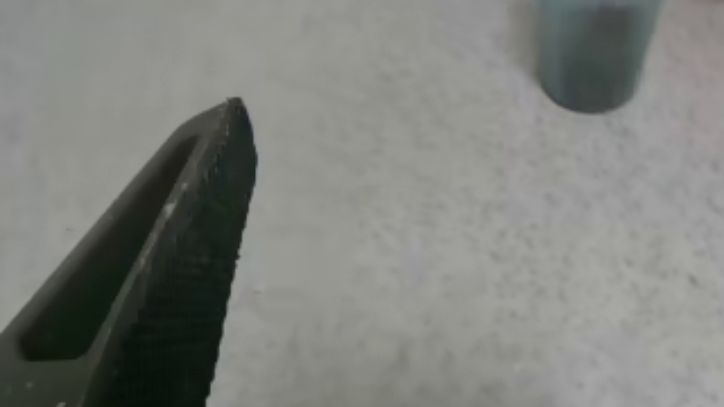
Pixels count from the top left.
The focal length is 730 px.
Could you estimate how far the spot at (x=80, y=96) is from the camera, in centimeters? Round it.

59 cm

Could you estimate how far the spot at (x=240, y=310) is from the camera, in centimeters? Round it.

45 cm

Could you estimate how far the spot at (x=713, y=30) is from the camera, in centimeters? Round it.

53 cm

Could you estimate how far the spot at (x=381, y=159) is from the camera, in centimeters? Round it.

50 cm

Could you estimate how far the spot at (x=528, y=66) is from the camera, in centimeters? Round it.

53 cm

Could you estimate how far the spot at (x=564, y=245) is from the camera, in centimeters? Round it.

44 cm

